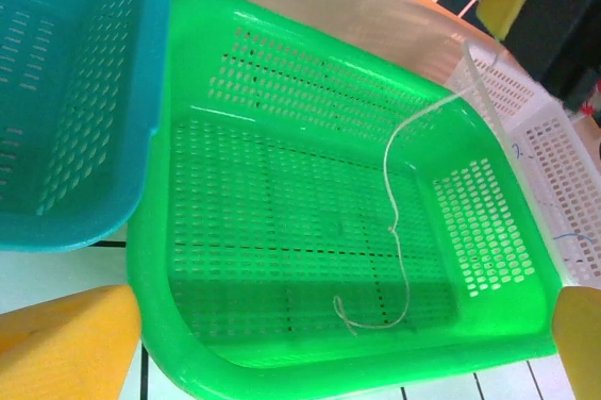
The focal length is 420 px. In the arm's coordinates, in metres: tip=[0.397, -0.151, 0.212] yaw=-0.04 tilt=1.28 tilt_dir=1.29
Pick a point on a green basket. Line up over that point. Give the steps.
Green basket: at (261, 221)
Where the gripper would land: below the image
Offset right in the image ≈ 0.067 m
Offset up in the image ≈ 0.147 m
Image right, in the arm's axes = (cos(yaw), sin(yaw)) = (cos(-0.04), sin(-0.04)) = (0.999, -0.040)
Image up, in the arm's axes = (-sin(yaw), cos(yaw)) = (0.040, 0.999)
Move = offset right × image right + offset up × image up = 0.067 × (0.999, -0.040) + 0.147 × (0.040, 0.999) = (0.073, 0.144) m
New position = tip + move = (0.397, -0.151) + (0.073, 0.144) = (0.470, -0.007) m
Distance to move = √(0.073² + 0.144²) = 0.161 m
Lined up before moving (within 0.02 m)? 0.161 ≥ 0.02, so no
